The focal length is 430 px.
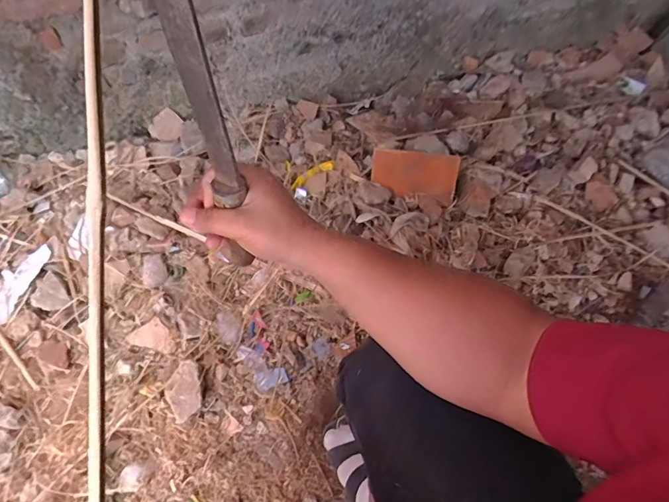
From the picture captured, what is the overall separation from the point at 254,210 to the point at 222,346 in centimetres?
55.2

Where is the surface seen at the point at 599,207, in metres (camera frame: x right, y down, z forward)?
(0.638, -0.104, 1.026)

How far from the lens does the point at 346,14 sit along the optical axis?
1097 mm

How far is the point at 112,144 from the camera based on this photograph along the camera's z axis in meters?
1.116

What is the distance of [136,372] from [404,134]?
0.834m

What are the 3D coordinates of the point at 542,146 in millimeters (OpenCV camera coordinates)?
(555, -280, 1136)

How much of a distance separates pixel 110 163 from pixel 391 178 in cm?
72.0

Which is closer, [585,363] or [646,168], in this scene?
[585,363]

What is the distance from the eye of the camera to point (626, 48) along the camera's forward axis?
1359 millimetres

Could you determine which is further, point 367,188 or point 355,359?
point 367,188

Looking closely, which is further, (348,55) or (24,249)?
(348,55)

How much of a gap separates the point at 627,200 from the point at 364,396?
3.081ft

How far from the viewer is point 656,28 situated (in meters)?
1.378

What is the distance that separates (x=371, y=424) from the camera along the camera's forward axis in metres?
0.448

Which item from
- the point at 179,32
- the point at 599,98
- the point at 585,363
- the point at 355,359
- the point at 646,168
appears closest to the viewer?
the point at 179,32

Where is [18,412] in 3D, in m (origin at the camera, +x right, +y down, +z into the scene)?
(-0.597, 0.305, 0.806)

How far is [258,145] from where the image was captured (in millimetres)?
1143

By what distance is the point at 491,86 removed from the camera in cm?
127.0

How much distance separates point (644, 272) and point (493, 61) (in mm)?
739

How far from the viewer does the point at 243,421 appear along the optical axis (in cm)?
81.6

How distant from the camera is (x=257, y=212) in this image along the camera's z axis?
1.249 feet

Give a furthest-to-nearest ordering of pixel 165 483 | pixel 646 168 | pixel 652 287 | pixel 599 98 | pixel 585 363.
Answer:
pixel 599 98
pixel 646 168
pixel 652 287
pixel 165 483
pixel 585 363

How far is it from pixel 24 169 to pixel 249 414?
89.6 cm
